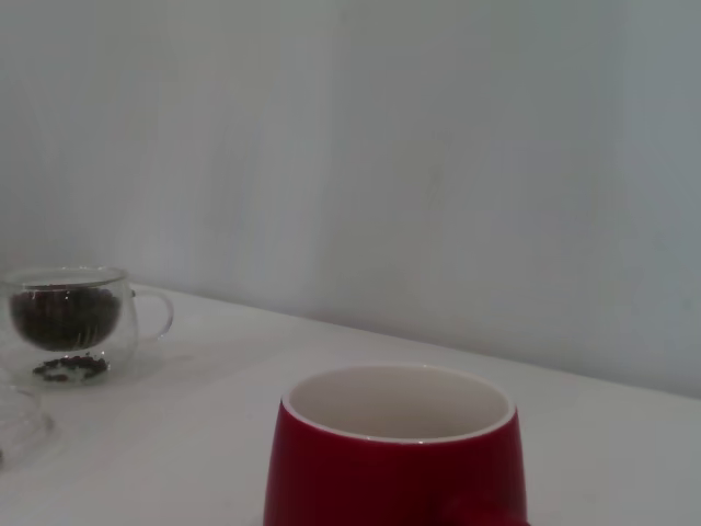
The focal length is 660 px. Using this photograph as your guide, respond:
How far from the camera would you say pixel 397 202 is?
58.6cm

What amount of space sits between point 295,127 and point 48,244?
0.414m

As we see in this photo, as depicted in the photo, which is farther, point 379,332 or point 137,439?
point 379,332

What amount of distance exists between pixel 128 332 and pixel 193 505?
0.226 metres

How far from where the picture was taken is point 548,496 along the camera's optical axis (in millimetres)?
344

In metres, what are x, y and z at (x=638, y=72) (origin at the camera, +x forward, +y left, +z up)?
(0.462, -0.193, 0.132)

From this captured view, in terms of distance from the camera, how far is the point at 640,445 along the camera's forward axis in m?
0.405

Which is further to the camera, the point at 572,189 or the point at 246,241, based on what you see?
the point at 246,241

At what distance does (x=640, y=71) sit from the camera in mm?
461

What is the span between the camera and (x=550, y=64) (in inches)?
19.35

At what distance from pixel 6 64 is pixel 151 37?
0.254m

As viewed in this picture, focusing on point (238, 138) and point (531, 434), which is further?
point (238, 138)

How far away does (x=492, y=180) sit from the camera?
1.747 ft

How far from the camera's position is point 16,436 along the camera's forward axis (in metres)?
0.398

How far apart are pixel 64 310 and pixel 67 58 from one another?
1.436 ft

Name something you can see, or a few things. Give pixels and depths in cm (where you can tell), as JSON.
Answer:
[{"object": "red cup", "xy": [397, 449]}, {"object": "beans", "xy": [66, 316], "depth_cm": 46.4}]

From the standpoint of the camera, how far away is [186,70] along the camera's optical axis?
27.29 inches

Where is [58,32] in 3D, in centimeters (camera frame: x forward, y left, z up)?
(77.8, 34.8, 27.0)
